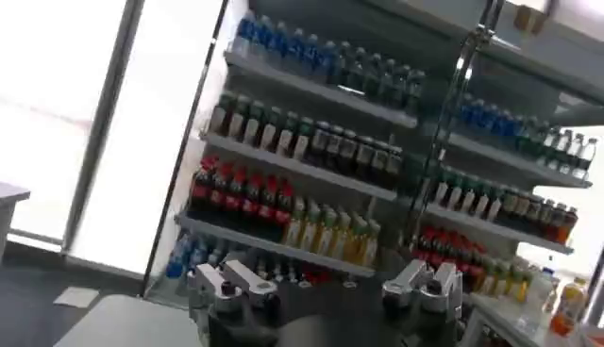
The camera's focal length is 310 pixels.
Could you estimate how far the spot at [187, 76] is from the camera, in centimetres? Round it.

about 183 cm

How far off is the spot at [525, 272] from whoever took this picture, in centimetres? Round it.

about 154 cm

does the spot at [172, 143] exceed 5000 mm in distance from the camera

no

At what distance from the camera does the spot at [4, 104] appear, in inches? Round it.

about 69 in

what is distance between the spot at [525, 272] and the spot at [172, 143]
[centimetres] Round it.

about 202 cm

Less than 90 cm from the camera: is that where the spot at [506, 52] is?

no

